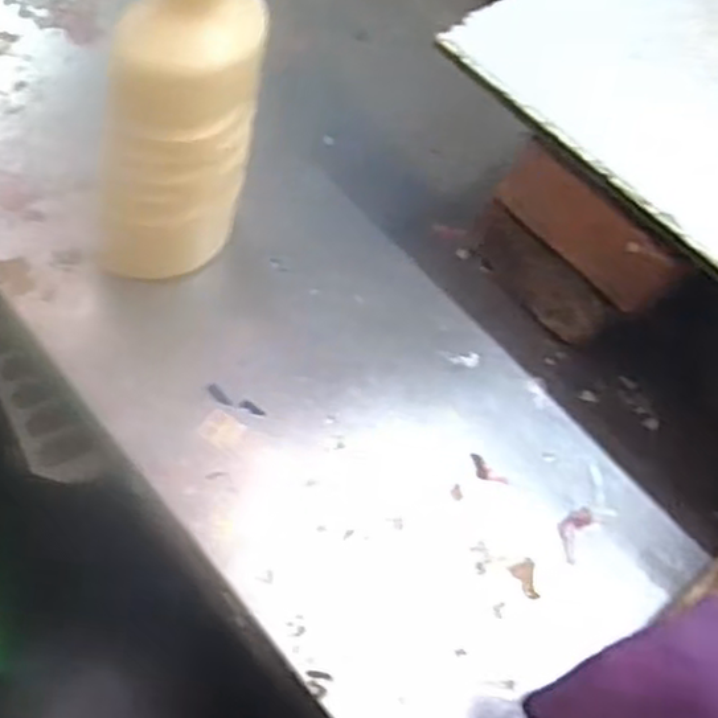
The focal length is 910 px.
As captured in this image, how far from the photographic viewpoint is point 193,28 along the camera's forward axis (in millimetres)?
443

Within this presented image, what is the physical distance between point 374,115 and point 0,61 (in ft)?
0.979

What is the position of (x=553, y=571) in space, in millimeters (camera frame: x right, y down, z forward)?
(104, 121, 552)

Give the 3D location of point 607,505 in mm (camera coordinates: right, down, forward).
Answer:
(140, 87, 582)

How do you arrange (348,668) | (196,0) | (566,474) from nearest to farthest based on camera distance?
(196,0), (348,668), (566,474)

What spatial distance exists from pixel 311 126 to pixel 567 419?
289mm

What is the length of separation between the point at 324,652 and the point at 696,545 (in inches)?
9.21

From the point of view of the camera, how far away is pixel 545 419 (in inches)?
23.77

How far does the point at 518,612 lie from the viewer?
53.3cm

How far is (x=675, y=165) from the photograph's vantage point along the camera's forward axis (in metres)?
0.579

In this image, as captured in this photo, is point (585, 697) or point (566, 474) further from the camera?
point (566, 474)

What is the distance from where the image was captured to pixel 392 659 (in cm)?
49.6

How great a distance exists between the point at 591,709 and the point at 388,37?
0.546m

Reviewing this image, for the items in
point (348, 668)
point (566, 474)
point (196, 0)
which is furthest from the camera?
point (566, 474)

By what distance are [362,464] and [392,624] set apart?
9.5 cm

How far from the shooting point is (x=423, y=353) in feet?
1.996

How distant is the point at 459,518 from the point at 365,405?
0.087 meters

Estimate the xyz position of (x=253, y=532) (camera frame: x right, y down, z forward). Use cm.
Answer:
(-6.3, 9.9, 51.8)

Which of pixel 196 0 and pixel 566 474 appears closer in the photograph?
pixel 196 0

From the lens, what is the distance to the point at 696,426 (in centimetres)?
62.7

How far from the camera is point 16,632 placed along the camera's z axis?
614mm

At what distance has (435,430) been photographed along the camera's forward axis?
58.0cm
